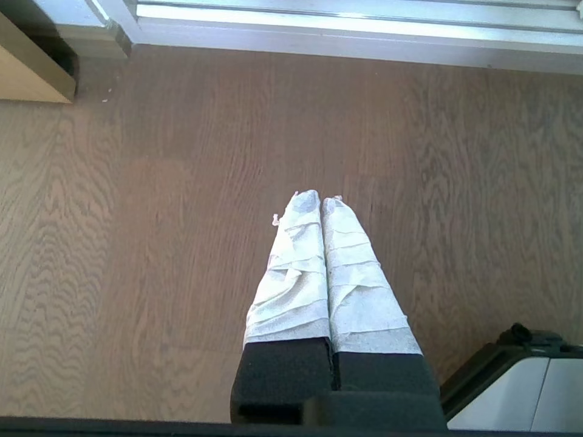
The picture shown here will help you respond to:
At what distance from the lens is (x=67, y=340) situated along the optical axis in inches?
26.13

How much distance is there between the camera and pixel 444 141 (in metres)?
0.722

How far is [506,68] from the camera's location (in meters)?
0.743

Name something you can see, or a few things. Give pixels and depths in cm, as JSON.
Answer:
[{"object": "wood-grain floor", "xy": [72, 243], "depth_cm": 69.2}]

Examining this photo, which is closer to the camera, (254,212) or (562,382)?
(562,382)

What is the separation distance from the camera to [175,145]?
0.722m

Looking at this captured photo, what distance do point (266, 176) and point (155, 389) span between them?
41.5cm

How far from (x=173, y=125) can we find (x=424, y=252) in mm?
508

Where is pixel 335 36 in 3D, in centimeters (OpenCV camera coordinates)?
(7.8, -32.4, 70.2)

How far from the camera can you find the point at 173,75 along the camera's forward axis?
0.744 meters

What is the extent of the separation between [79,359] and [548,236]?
2.754ft

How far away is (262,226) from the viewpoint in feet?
2.288

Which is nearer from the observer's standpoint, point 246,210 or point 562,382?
point 562,382

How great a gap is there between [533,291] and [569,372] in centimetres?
31.0

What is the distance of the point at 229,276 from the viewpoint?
2.241ft

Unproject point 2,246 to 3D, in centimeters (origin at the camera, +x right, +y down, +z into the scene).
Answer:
(-52.6, 5.1, 69.1)

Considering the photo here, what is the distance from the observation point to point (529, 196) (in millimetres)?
704
